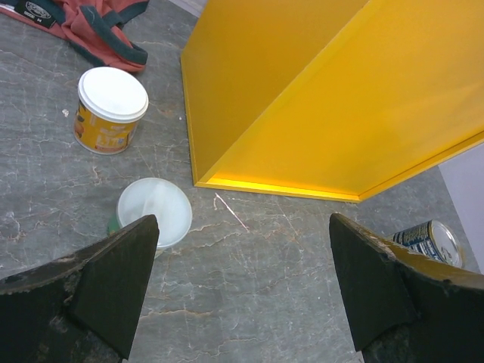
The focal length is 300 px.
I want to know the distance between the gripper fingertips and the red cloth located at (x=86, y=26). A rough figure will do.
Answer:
13 inches.
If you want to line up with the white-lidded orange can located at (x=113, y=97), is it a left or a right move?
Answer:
Left.
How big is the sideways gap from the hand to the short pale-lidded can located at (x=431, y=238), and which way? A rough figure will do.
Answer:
Right: 11 inches.
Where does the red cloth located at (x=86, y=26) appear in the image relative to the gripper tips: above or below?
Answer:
Above.
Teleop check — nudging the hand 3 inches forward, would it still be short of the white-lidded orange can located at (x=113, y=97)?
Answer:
Yes.
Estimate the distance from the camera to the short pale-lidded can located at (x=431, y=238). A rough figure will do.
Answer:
18 inches.
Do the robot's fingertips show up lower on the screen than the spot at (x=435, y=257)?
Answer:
No.
